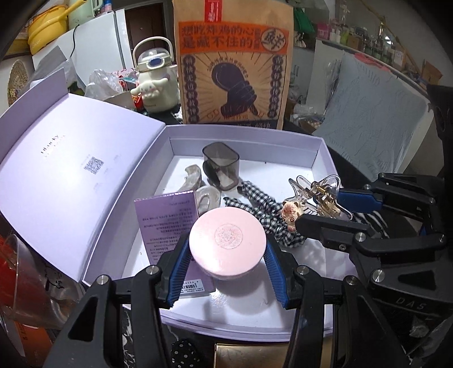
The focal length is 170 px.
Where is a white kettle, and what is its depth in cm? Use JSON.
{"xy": [155, 79], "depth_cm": 29.7}
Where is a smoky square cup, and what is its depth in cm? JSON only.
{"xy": [220, 167], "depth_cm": 18.9}
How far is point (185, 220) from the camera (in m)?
0.127
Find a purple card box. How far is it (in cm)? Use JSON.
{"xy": [167, 221], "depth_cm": 12.6}
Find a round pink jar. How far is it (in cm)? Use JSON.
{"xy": [227, 243], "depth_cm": 10.2}
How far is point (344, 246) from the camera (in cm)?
8.0
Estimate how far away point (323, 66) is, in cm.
103.6
